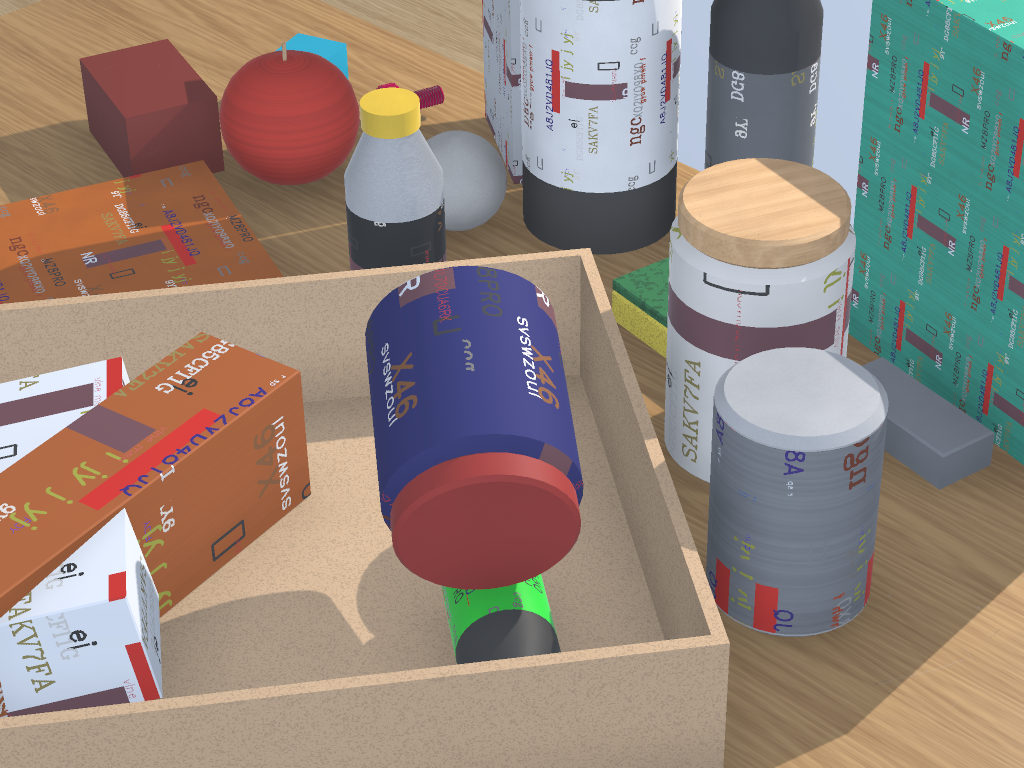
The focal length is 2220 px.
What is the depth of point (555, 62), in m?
1.188
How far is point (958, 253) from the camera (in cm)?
107.3
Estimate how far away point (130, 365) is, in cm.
110.1
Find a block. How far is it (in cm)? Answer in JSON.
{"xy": [151, 109], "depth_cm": 129.3}
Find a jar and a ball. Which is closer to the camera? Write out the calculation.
Jar: at (473, 428), depth ≈ 89.2 cm
Ball: at (469, 178), depth ≈ 123.4 cm
Comparison: 89.2 < 123.4
Closer: jar
